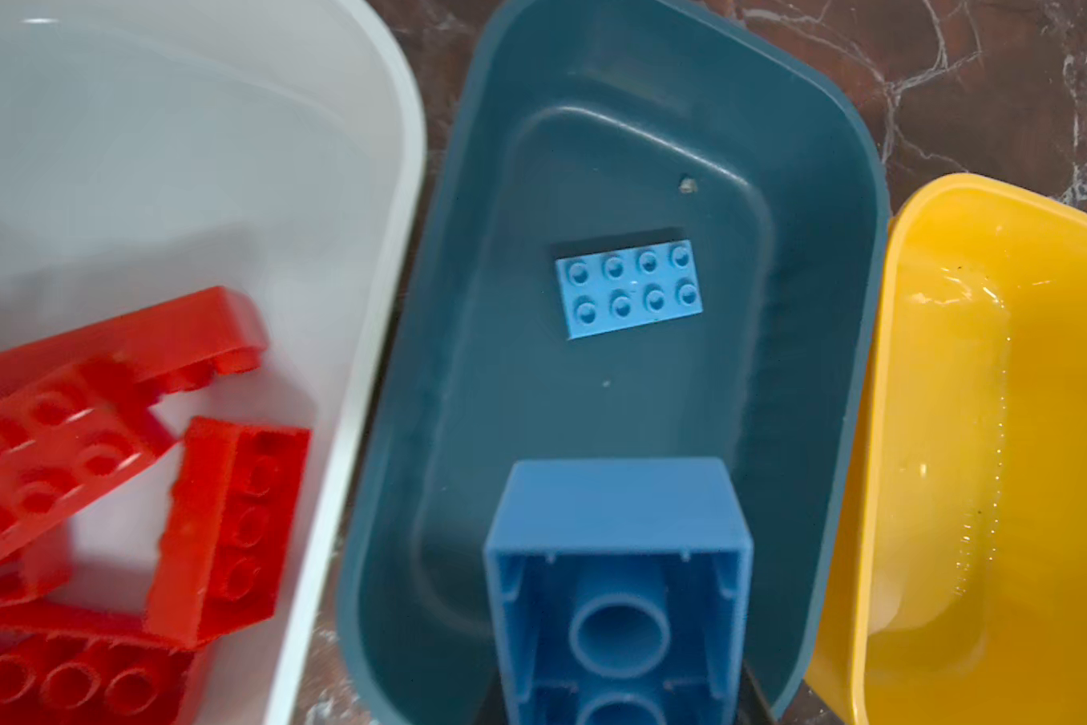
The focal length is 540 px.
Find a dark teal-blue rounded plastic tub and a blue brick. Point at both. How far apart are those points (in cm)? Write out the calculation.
Dark teal-blue rounded plastic tub: pixel (645, 127), depth ≈ 24.3 cm
Blue brick: pixel (624, 288), depth ≈ 23.5 cm
Gap in the image plane ≈ 6.9 cm
Depth gap = 24.3 - 23.5 = 0.8 cm
Total distance = √(gap in the image plane² + depth gap²) = √(6.9² + 0.8²) = 6.9 cm
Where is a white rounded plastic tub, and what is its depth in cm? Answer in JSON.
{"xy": [143, 117], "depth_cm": 18.9}
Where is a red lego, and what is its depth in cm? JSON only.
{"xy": [212, 595], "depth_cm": 16.7}
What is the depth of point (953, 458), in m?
0.307
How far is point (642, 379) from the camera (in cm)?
24.7
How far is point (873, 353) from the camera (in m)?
0.214
